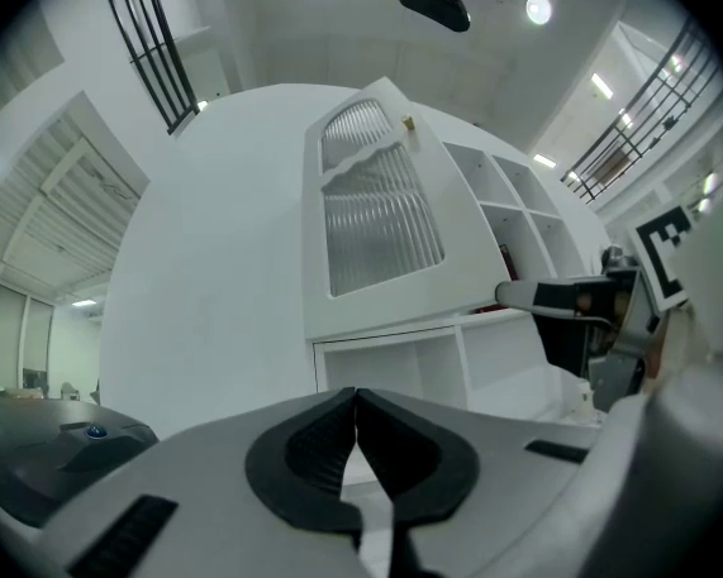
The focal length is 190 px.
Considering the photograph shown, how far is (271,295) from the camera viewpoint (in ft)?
1.920

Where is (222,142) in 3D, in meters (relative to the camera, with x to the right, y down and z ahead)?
(-0.866, -0.938, 0.863)

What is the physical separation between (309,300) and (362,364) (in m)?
0.305

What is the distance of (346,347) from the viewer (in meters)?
0.326

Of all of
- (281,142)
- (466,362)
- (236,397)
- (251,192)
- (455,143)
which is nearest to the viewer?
(466,362)

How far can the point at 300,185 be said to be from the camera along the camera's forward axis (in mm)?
757

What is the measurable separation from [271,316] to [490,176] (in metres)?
0.964

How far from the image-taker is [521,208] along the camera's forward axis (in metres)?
0.521

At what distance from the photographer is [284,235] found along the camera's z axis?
662 mm

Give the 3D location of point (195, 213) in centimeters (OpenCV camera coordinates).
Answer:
(-75.0, -35.2, 66.9)

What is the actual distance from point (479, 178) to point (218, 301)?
1123 millimetres

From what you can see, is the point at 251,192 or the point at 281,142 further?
the point at 281,142

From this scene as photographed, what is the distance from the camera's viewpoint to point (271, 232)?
66.3 centimetres

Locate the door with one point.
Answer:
[374, 218]

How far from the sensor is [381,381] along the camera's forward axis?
1.719ft

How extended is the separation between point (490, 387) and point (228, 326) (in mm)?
917

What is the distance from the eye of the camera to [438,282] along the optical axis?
0.725 feet

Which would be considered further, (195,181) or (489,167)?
(195,181)
